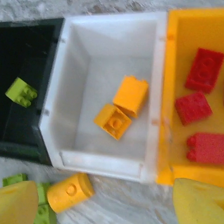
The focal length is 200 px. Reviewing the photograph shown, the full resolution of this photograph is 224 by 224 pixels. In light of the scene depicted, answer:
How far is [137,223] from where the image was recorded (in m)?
0.23

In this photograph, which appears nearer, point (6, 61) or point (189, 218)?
point (189, 218)

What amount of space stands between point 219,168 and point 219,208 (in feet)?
0.59

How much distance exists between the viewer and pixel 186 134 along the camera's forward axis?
0.798 ft

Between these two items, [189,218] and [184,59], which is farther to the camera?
[184,59]

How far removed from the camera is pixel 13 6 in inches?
14.97

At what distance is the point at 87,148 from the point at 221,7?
278 mm

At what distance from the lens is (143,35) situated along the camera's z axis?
0.24m

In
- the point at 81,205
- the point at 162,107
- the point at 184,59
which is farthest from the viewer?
the point at 184,59

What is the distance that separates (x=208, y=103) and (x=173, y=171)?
0.302 feet

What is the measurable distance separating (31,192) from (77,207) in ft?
0.60

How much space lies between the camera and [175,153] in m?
0.24

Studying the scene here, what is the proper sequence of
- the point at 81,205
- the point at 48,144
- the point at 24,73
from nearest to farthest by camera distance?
1. the point at 48,144
2. the point at 81,205
3. the point at 24,73

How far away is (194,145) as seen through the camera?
215mm

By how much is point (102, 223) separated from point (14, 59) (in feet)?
0.89

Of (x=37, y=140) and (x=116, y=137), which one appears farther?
(x=116, y=137)

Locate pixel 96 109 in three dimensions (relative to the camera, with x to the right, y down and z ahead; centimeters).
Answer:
(-2.2, -0.4, 27.8)

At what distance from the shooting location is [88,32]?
244 millimetres

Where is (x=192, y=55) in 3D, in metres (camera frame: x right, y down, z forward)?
(0.106, -0.074, 0.263)

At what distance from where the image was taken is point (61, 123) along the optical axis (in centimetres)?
22.2

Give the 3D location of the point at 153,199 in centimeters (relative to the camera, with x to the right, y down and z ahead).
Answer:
(4.9, 10.4, 23.3)

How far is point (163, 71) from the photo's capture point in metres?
0.19

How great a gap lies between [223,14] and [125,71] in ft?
0.43
